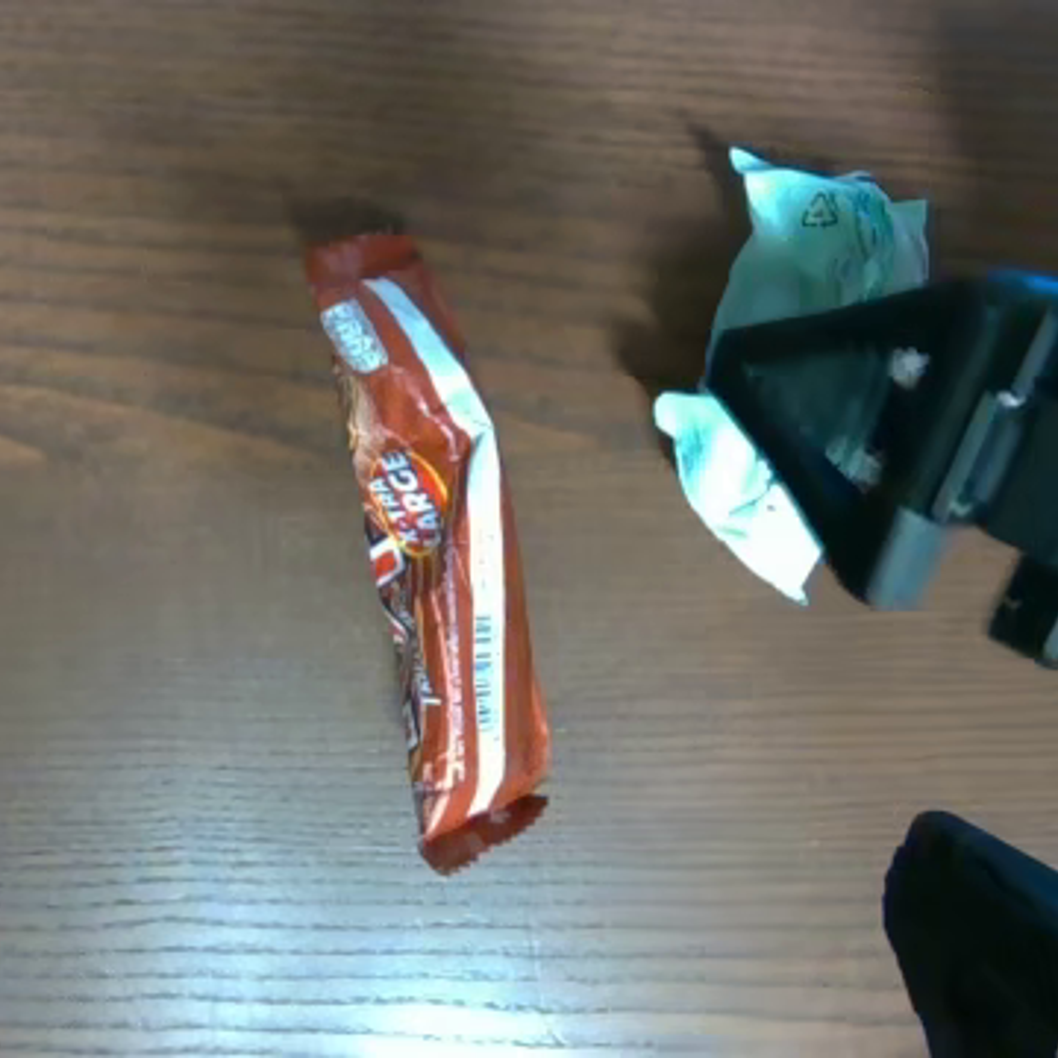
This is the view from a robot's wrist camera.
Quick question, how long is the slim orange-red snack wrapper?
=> 6.6 in.
